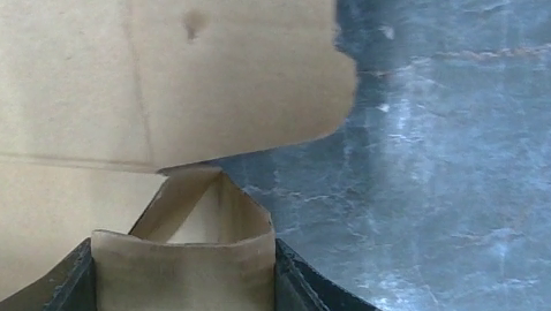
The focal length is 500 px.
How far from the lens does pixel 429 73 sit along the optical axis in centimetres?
17.0

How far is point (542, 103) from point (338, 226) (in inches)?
2.88

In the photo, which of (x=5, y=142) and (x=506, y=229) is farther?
(x=506, y=229)

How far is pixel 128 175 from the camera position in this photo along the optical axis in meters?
0.18

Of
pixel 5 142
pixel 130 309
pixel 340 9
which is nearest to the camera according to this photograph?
pixel 130 309

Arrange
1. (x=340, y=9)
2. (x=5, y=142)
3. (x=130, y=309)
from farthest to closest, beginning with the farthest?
(x=340, y=9) → (x=5, y=142) → (x=130, y=309)

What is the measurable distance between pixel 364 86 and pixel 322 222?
0.164 ft

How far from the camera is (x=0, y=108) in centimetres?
13.4

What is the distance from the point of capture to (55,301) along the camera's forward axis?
3.47 inches

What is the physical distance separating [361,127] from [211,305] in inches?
3.40

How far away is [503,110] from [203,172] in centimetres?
9.7

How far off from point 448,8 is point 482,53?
0.057 feet

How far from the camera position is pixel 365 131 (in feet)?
0.58

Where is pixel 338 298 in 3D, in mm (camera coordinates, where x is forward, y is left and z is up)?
(98, -12, -28)

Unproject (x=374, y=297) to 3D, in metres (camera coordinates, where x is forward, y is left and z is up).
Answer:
(0.189, -0.036, -0.053)

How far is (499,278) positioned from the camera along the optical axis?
18.2 centimetres

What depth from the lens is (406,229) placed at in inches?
7.17

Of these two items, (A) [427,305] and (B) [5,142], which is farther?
(A) [427,305]

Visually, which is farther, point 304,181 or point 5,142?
point 304,181

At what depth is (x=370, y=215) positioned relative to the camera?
0.18 meters

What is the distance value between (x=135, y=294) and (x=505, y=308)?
0.436 feet

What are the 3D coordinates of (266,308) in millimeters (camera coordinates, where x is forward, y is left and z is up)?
(122, 2, -38)

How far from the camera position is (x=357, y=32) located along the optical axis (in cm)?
17.0
